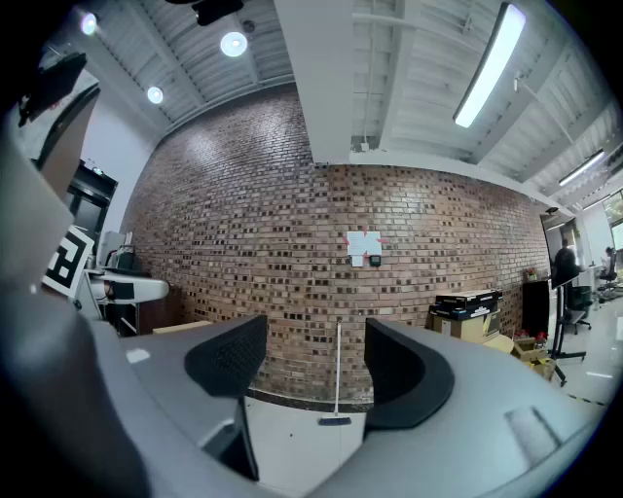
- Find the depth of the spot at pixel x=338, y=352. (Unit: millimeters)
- 1000 millimeters
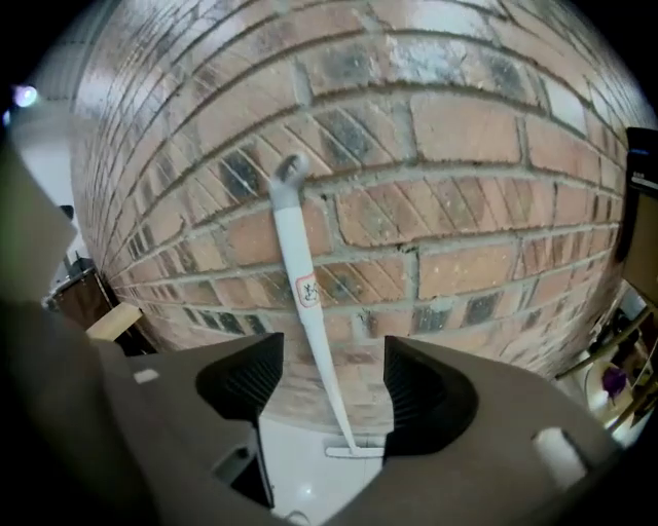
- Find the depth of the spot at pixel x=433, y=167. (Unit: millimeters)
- 92 millimeters
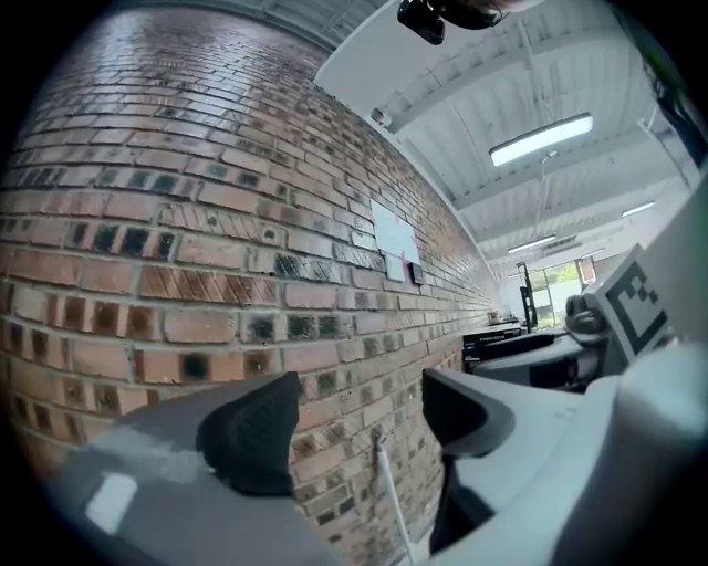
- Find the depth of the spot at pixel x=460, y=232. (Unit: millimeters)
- 1763 millimeters
